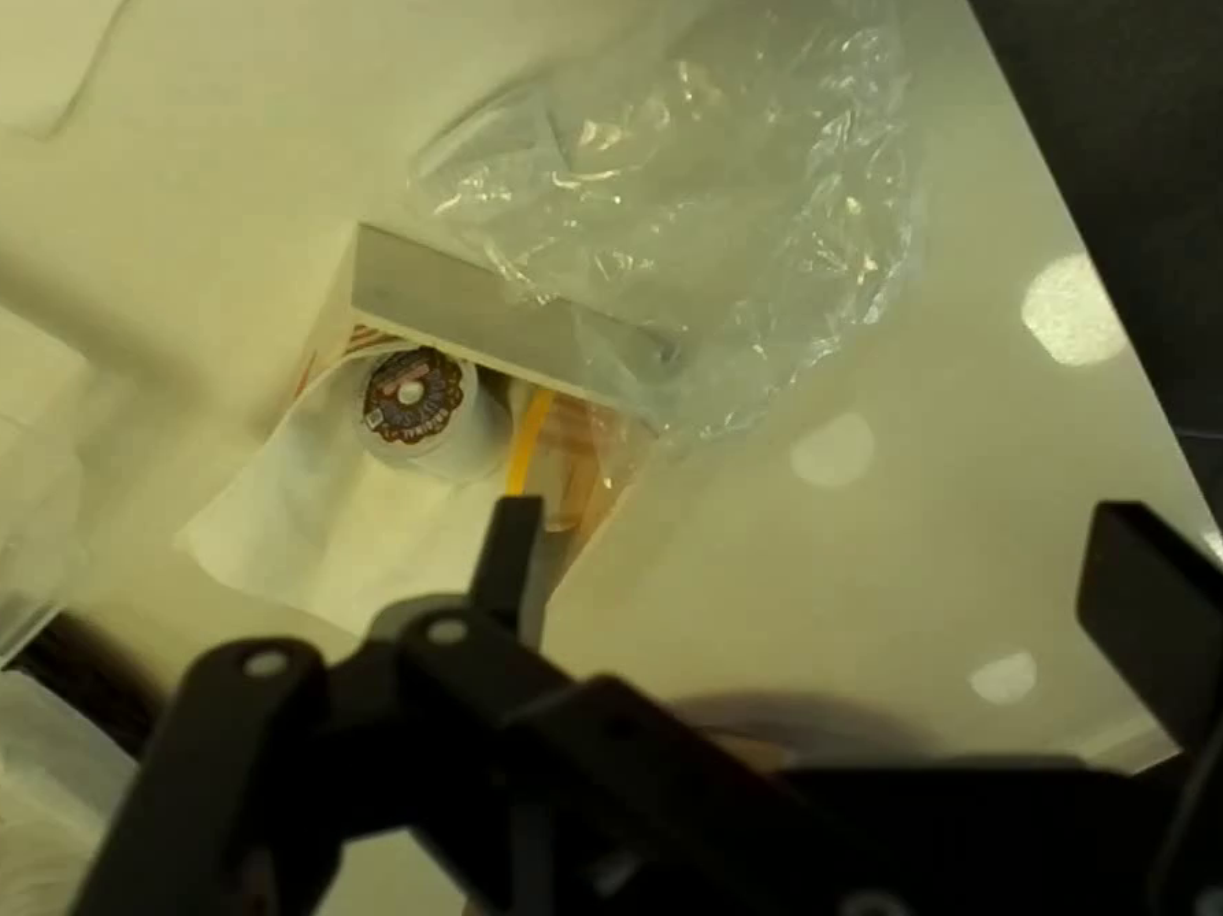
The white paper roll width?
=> 5.5 centimetres
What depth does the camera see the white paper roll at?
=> 35.3 centimetres
